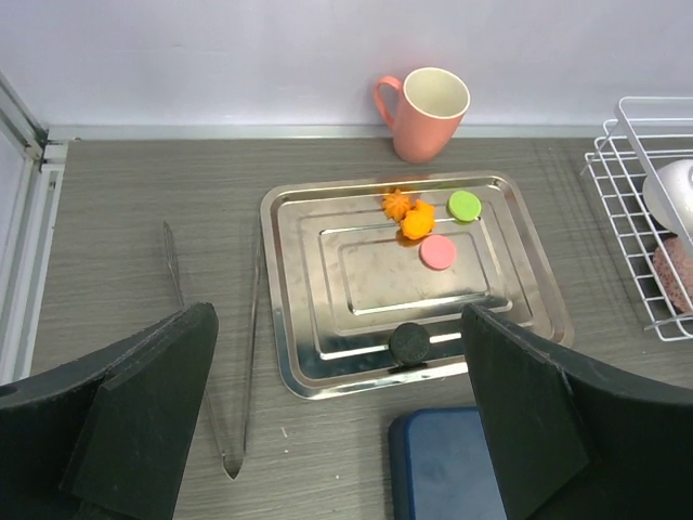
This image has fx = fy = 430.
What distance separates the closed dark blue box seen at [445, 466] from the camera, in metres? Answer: 0.369 metres
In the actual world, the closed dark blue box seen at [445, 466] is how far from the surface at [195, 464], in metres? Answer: 0.232 metres
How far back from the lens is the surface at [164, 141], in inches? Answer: 21.5 inches
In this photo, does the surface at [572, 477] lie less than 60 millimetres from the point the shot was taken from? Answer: No
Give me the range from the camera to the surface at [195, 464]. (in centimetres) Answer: 39.9 centimetres
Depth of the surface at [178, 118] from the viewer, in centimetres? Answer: 55.5 centimetres
